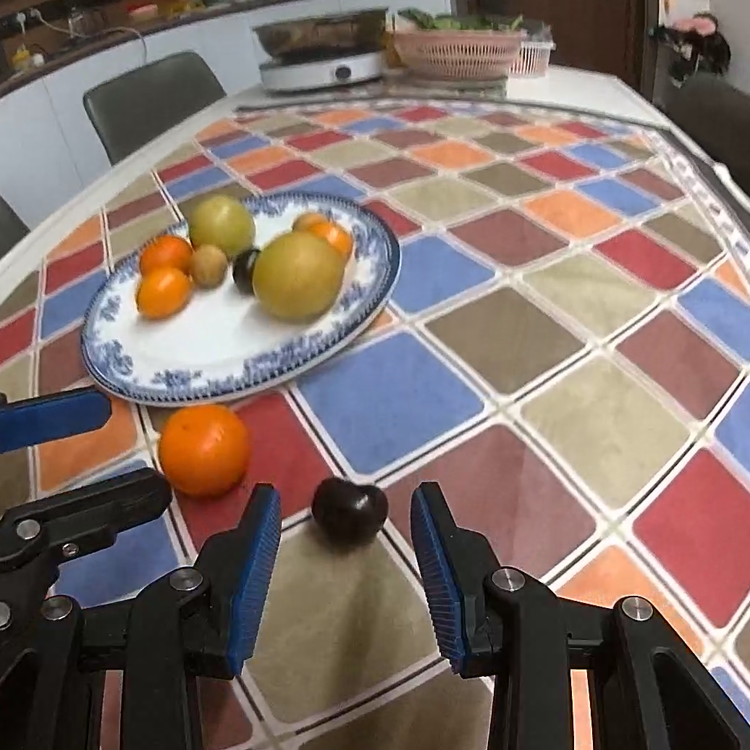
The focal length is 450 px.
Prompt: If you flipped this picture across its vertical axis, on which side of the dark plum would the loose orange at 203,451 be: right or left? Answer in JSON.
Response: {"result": "right"}

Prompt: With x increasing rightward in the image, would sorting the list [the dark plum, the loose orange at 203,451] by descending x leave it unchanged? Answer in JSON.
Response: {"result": "yes"}

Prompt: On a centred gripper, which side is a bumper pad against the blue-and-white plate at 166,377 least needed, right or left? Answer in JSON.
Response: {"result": "right"}

